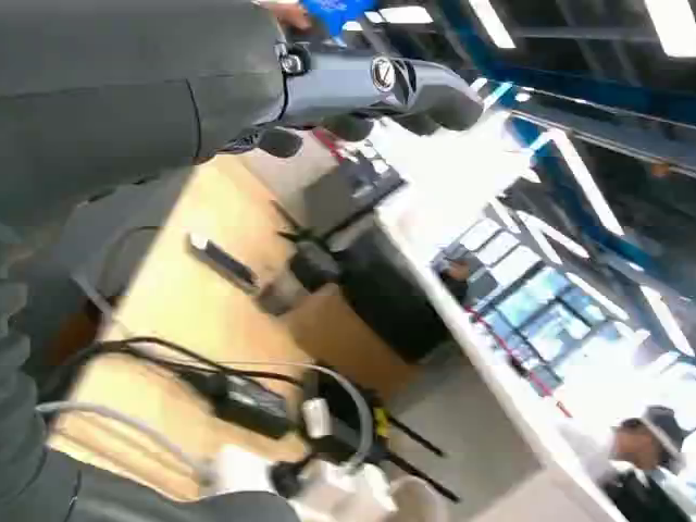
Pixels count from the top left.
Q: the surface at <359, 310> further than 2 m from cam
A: No
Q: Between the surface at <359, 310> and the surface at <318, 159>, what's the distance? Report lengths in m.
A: ~0.899 m
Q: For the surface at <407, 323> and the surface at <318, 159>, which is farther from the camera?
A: The surface at <318, 159>
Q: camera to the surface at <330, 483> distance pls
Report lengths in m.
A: ~0.447 m
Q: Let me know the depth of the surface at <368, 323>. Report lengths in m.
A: ~0.823 m
